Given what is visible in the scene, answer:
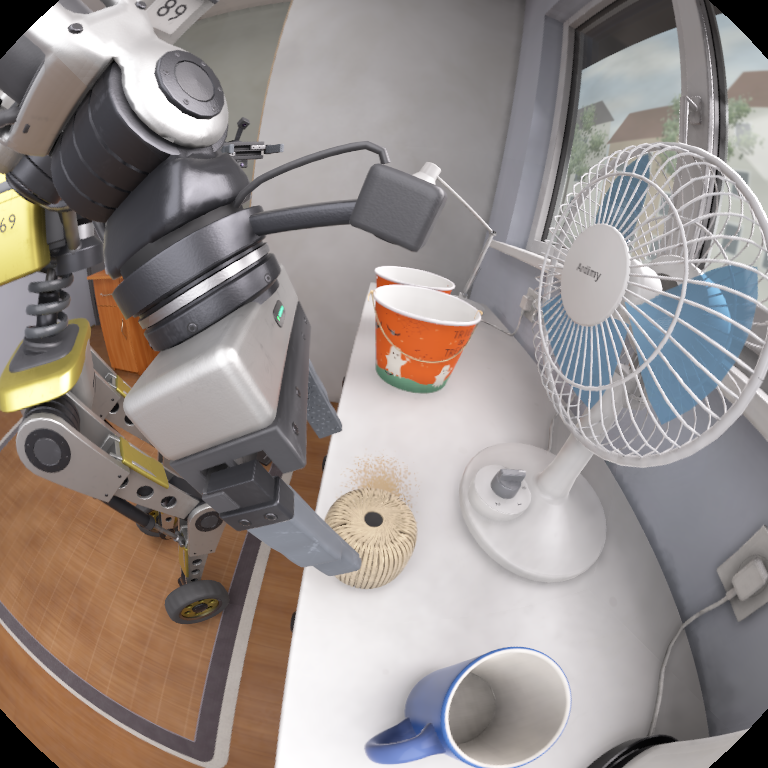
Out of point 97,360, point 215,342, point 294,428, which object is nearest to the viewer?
point 215,342

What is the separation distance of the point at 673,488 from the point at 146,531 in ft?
4.53

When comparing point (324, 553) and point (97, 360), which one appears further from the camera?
point (97, 360)

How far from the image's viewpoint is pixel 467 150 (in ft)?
3.27

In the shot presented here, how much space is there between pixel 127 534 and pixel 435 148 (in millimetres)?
1998

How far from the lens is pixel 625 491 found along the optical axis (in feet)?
1.19

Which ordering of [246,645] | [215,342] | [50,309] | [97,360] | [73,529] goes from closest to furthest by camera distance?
[215,342] → [50,309] → [97,360] → [246,645] → [73,529]

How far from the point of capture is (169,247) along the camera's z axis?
6.7 centimetres

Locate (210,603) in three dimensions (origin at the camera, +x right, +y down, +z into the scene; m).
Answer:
(-0.511, 0.647, 0.624)

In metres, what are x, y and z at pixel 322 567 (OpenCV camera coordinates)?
(-0.030, 0.091, 0.129)

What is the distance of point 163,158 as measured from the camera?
58 millimetres

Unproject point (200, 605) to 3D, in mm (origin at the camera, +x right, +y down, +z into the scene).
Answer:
(-522, 630, 586)

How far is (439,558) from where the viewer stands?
0.838 feet

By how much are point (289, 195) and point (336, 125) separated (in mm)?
383

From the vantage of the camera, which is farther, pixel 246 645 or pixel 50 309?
pixel 246 645

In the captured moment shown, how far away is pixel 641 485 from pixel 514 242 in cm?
95.2

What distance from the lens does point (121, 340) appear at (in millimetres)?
1403

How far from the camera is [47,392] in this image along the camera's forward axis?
0.747 ft

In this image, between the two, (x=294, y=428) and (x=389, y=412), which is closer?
(x=294, y=428)

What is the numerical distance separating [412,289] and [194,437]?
52.0 cm

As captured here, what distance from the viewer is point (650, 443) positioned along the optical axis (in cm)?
33.1

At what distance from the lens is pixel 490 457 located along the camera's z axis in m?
0.36

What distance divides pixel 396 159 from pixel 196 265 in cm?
133.5
